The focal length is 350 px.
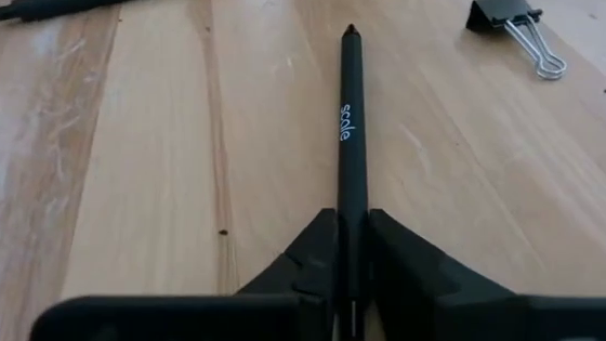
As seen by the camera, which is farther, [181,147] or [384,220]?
[181,147]

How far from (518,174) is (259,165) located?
0.095m

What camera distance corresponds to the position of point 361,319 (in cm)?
8.6

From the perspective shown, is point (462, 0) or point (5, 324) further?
point (462, 0)

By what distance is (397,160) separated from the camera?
124 mm

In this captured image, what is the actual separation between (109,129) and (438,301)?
132 millimetres

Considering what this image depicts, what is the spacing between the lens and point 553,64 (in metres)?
0.160

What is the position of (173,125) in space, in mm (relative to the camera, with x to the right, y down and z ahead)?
(-51, -18, 139)

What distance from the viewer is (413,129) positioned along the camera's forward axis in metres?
0.134

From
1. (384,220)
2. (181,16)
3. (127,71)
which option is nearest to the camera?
(384,220)

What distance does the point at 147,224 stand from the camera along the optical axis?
114mm

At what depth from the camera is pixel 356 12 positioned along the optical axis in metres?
0.187

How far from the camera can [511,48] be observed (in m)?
0.169

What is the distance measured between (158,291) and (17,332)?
0.036 meters

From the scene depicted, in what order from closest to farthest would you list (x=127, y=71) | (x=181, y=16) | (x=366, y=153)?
(x=366, y=153)
(x=127, y=71)
(x=181, y=16)

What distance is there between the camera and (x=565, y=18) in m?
0.183

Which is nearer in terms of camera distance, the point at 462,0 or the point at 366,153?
the point at 366,153

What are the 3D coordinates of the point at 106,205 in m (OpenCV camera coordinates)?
(-0.065, 0.011, 0.118)

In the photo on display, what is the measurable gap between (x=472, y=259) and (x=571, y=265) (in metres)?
0.031

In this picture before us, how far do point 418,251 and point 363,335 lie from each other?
0.028 meters

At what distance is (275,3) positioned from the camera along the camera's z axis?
0.628 ft

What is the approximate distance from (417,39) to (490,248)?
0.365ft

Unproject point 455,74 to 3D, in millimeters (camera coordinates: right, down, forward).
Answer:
(70, -44, 157)
